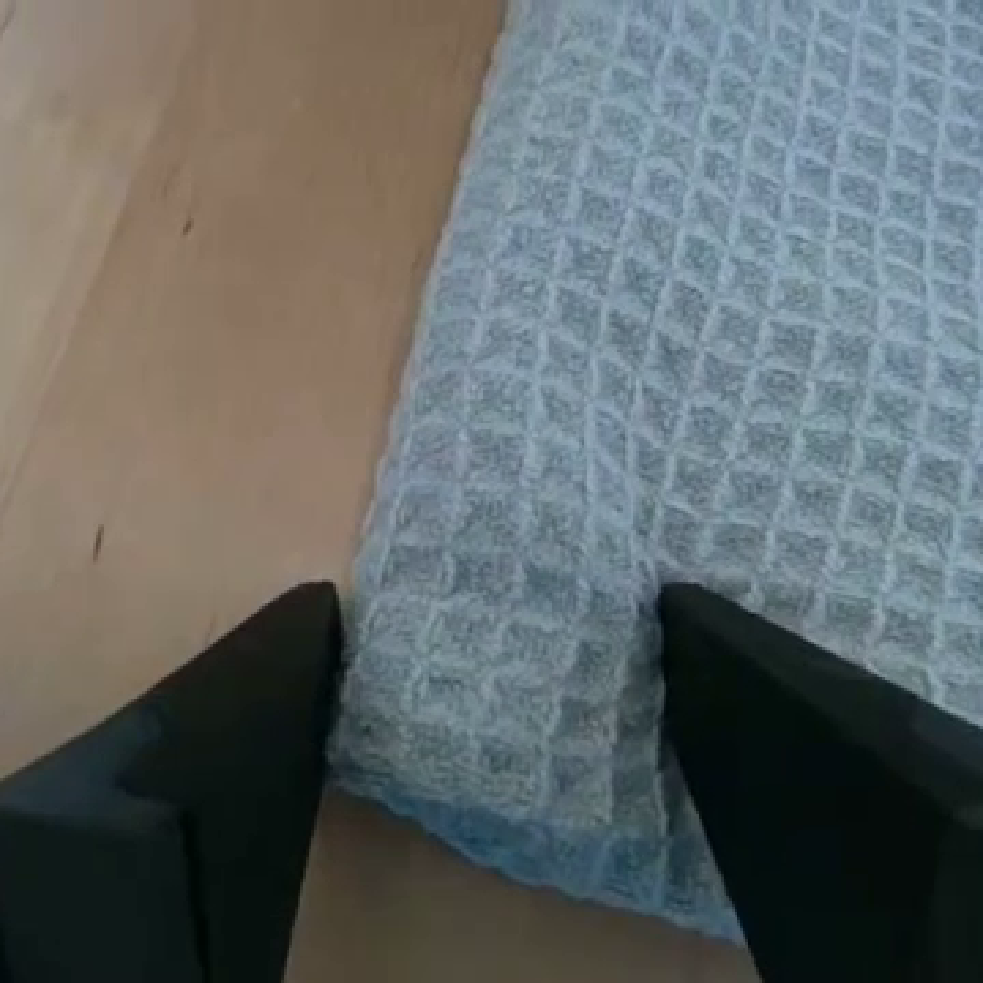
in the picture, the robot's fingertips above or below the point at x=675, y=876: Above
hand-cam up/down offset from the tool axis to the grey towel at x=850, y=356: 0.031 m up
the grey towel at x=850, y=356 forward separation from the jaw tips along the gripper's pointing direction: 0.021 m
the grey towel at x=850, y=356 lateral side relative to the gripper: Right
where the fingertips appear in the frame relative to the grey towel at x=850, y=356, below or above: Below
